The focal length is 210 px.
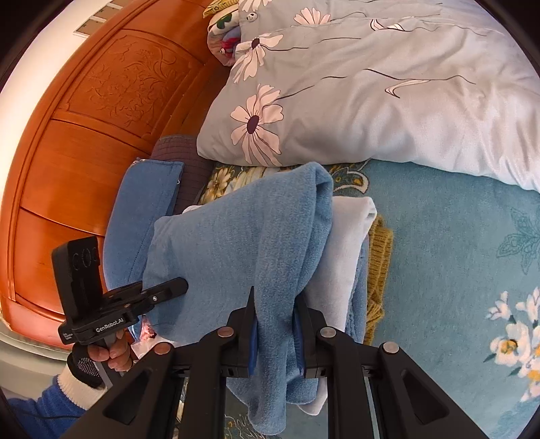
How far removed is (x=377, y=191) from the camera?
8.69 inches

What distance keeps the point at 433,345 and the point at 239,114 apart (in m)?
0.428

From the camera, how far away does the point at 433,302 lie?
0.508 feet

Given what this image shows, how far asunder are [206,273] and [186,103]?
2.095 ft

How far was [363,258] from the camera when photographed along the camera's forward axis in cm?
14.6

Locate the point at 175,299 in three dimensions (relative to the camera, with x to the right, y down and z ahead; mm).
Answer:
(-106, 67, 197)

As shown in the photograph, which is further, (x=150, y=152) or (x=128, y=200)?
(x=150, y=152)

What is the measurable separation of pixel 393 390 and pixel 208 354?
64mm

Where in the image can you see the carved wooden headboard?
(84, 134)

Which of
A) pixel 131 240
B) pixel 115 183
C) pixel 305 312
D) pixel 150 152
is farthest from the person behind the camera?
pixel 150 152

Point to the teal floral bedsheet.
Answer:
(456, 270)

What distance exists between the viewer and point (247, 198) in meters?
0.133

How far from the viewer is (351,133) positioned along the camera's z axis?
19.9 centimetres

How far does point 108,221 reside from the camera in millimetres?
435

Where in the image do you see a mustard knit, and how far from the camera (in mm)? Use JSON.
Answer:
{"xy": [381, 257], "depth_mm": 175}

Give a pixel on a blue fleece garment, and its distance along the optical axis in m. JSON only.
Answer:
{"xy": [243, 236], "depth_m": 0.130}

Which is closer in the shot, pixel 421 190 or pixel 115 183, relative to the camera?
pixel 421 190

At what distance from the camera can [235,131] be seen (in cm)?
32.4

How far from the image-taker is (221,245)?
145mm

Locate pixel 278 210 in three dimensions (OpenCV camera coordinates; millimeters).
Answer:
(2, -14, 107)

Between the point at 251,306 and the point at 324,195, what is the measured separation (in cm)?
6.8
